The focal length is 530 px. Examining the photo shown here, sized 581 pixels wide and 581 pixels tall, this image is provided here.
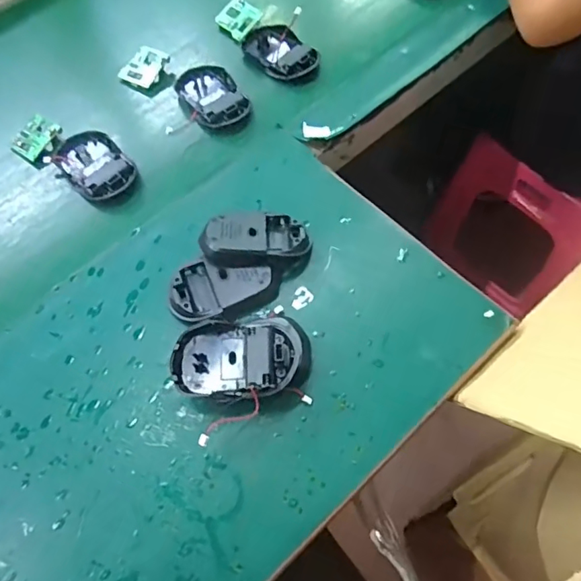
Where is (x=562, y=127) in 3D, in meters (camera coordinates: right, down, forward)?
(0.387, -0.232, 0.750)

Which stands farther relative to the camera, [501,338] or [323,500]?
[501,338]

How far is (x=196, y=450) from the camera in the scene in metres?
0.401

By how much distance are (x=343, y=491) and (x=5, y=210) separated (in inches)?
16.46

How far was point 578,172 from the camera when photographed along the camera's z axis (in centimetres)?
76.8

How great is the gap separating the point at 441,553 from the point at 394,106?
2.628ft

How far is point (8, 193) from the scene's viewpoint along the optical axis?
1.752ft

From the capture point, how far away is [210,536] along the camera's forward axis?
0.374m

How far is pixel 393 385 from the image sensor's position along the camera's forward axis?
0.419 metres

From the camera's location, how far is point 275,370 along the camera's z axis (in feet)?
1.300

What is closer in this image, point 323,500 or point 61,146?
point 323,500

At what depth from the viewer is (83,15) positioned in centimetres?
69.5

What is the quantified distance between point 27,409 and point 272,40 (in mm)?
471

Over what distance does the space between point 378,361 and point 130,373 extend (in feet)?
0.670

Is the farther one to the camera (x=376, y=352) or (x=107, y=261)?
(x=107, y=261)

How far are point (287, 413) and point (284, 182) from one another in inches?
9.01

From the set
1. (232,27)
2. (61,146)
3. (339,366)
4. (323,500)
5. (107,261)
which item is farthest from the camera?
(232,27)

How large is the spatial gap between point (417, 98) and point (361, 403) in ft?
1.191

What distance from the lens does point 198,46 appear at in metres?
0.620

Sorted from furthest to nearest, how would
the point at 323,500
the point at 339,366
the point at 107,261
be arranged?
the point at 107,261
the point at 339,366
the point at 323,500

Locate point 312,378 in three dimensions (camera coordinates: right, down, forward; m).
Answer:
(0.018, 0.071, 0.424)

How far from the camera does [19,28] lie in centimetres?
67.8

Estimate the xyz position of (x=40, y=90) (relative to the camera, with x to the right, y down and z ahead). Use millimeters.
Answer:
(-323, -259, 682)
